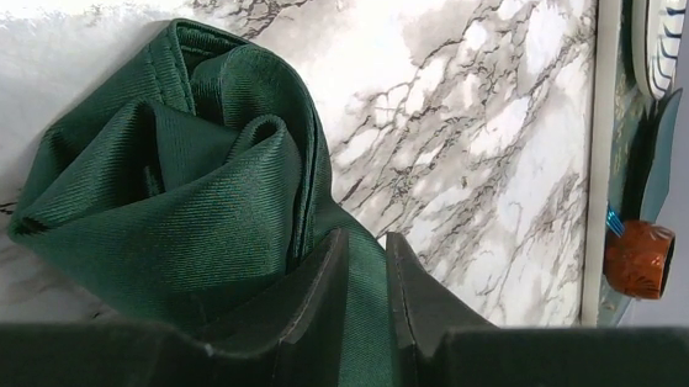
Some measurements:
How far ahead of the fingertips, along the gripper's axis, is the small orange-brown cup @ 639,256 (inches)? Answer in a sentence.
The fingertips would draw even with the small orange-brown cup @ 639,256 after a forward move of 6.4 in.

The small orange-brown cup @ 639,256, left of the hand or right of it? Answer in a sentence.
To bring the tool in line with the small orange-brown cup @ 639,256, nudge it right.

